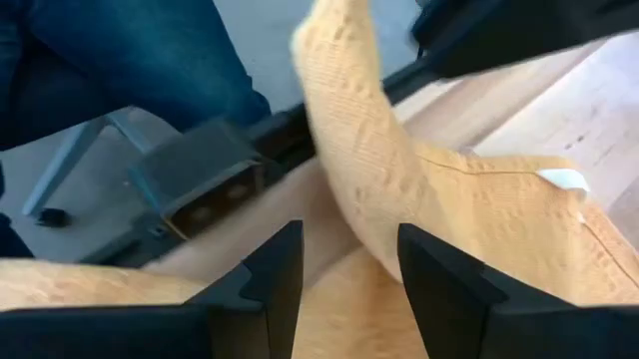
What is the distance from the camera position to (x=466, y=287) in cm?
6.5

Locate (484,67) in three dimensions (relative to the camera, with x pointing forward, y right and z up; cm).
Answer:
(9.3, 4.8, 3.3)

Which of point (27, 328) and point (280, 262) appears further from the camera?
point (280, 262)

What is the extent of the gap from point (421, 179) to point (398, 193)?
0.012 m

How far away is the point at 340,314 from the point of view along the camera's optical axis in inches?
6.43

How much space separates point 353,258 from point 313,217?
3.1cm

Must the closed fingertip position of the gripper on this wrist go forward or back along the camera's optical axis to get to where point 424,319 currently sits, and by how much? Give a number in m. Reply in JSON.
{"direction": "back", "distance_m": 0.026}

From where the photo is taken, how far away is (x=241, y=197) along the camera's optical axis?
150mm

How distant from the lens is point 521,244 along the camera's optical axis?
0.633ft

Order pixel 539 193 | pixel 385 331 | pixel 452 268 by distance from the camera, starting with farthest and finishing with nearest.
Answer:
1. pixel 539 193
2. pixel 385 331
3. pixel 452 268

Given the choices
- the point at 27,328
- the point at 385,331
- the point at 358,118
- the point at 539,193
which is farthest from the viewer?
the point at 539,193

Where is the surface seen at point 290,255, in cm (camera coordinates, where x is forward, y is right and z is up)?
(8.0, -0.8, -1.9)

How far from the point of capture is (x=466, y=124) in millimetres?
218

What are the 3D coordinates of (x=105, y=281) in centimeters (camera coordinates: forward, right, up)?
(13.6, -9.2, -4.3)

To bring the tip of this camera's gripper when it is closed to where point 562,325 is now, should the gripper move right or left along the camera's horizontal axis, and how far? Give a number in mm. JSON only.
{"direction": "right", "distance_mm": 22}

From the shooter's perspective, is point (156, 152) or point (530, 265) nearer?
point (156, 152)

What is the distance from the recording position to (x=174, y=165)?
0.120 m

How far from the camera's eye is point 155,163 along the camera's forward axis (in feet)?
0.389

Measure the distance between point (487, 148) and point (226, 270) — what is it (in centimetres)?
18.0

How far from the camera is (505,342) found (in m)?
0.054

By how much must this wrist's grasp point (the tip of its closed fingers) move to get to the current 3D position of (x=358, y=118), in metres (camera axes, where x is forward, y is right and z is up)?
(0.011, 0.004, 0.042)

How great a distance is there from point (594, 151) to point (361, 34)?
212 millimetres

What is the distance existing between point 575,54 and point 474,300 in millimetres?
296

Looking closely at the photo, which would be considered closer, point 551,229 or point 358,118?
point 358,118

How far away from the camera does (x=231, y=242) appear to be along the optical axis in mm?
165

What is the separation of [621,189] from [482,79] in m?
0.123

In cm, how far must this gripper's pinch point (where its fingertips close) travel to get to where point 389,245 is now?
1.8
